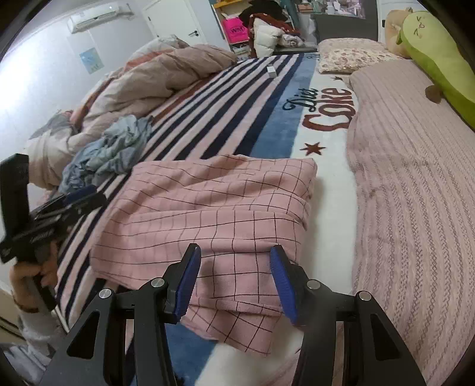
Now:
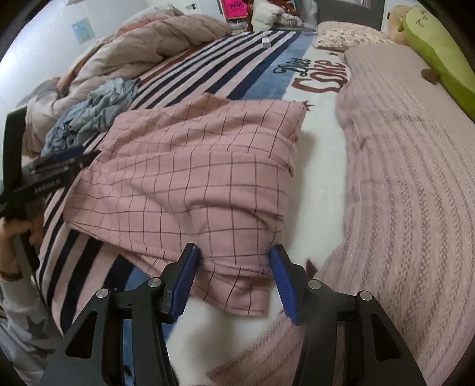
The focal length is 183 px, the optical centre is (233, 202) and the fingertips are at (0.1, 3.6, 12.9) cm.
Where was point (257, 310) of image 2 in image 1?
[275, 351]
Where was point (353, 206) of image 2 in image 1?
[360, 260]
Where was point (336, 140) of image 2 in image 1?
[347, 187]
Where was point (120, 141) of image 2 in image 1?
[143, 193]
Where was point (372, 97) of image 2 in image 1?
[381, 138]
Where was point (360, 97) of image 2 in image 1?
[369, 137]
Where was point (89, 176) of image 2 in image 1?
[113, 228]
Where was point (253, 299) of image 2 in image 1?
[272, 340]
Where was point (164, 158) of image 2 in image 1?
[190, 215]
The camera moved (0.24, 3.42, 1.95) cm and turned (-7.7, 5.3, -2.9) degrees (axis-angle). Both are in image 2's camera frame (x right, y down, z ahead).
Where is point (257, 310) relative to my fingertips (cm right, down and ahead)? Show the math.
In image 1: (275, 351)
Lens distortion: too large to triangulate
Depth by eye ≈ 11.3 cm
Right of the camera ≈ 1.7 cm
Down from the camera ≈ 7.6 cm
Offset = (right, down, depth) − fingertips = (1.7, 7.6, 11.3) − (0.1, 3.6, 12.9) = (1.6, 4.0, -1.6) cm
Between the fingers? no
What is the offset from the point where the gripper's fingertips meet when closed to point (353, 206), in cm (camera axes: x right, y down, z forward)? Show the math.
In image 1: (360, 260)
Lens distortion: too large to triangulate
Depth by eye ≈ 11.8 cm
Right of the camera ≈ 9.1 cm
Down from the camera ≈ 0.3 cm
Offset = (right, down, depth) − fingertips = (9.1, 0.3, 11.8) − (0.1, 3.6, 12.9) = (9.0, -3.3, -1.1) cm
Between the fingers? no
